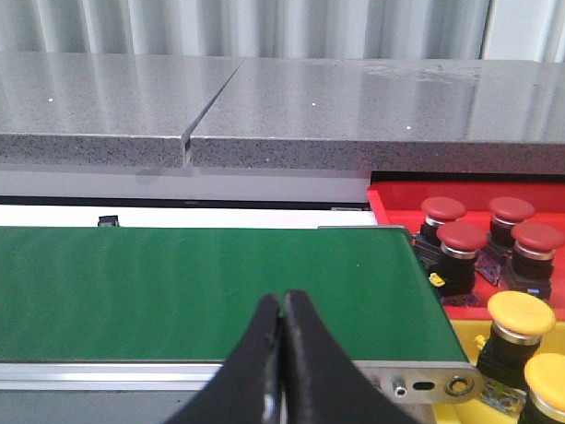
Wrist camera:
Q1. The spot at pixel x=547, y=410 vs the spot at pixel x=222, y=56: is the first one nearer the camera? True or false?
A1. true

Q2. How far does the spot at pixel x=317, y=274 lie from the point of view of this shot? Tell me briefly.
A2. I'd estimate 32.8cm.

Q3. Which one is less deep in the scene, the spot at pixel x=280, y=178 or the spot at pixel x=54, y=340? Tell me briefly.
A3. The spot at pixel x=54, y=340 is nearer the lens.

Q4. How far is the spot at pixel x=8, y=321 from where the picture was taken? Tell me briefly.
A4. About 28.1cm.

